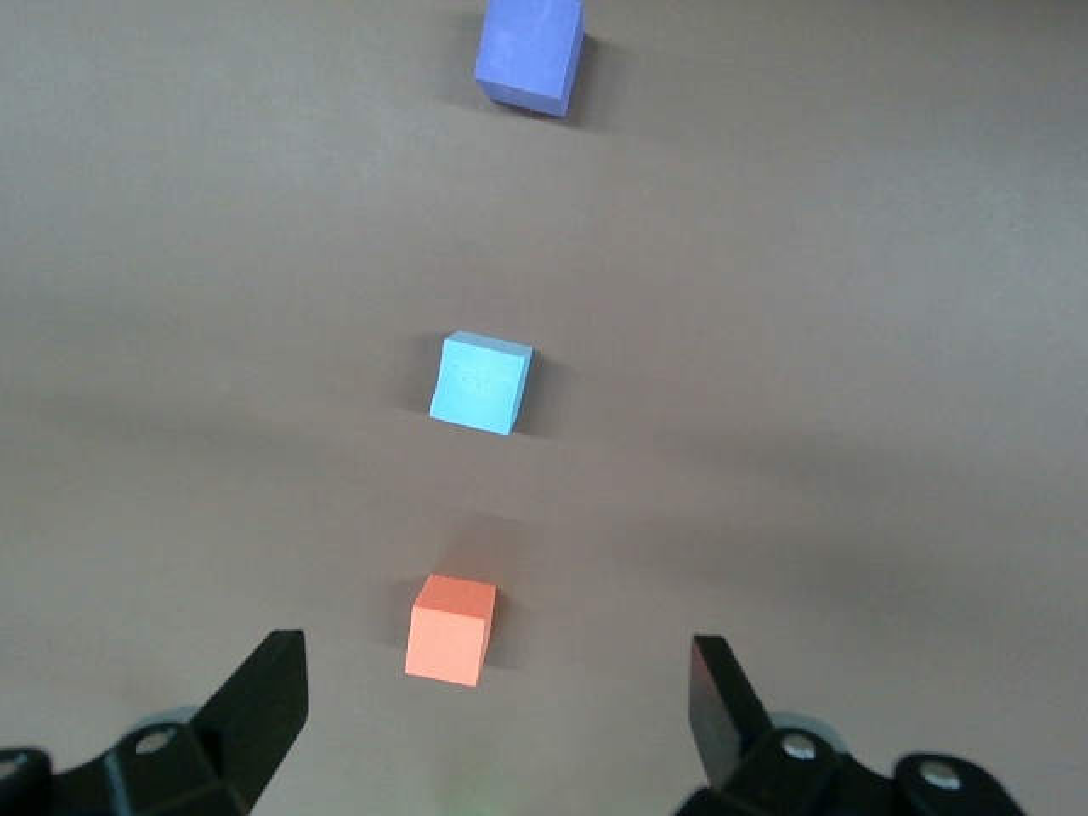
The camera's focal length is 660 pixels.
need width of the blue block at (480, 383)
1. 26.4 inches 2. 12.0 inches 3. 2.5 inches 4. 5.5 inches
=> 3. 2.5 inches
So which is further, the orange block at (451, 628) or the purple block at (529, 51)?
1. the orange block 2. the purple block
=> 1. the orange block
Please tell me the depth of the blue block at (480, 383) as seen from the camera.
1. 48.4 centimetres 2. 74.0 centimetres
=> 1. 48.4 centimetres
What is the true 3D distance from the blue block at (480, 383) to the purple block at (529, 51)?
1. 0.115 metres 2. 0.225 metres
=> 2. 0.225 metres
